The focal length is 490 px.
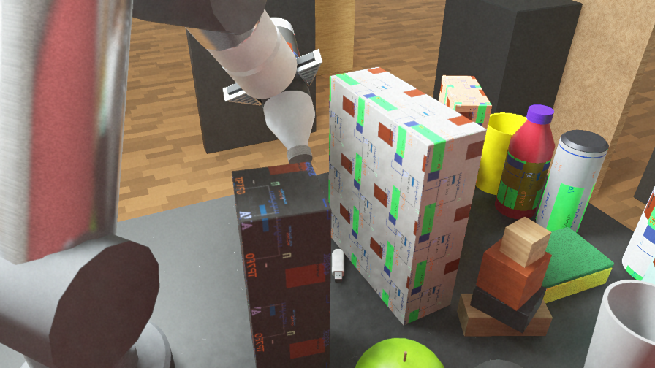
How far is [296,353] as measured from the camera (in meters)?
0.42

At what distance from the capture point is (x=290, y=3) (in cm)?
195.2

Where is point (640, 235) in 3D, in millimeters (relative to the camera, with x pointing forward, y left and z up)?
(552, -354, -58)

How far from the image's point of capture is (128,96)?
266.5 centimetres

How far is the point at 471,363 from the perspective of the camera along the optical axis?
476 millimetres

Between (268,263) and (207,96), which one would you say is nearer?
(268,263)

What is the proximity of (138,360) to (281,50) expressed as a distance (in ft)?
1.13

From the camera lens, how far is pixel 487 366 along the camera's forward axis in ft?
1.33

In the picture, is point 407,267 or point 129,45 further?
point 407,267

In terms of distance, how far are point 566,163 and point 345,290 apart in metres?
0.30

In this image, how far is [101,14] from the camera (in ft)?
1.01

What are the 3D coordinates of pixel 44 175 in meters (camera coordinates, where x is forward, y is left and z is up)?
(0.314, 0.182, 0.005)

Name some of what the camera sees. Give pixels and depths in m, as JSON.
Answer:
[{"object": "cube", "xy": [510, 277], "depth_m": 0.453}, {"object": "plug", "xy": [338, 265], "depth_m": 0.576}, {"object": "box", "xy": [286, 263], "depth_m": 0.364}]

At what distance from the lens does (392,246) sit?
0.49 metres

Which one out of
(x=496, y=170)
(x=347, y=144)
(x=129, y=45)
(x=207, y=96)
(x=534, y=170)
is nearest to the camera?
(x=129, y=45)

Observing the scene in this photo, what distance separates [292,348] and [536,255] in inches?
9.37

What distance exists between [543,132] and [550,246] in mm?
142

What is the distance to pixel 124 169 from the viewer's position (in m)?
2.03
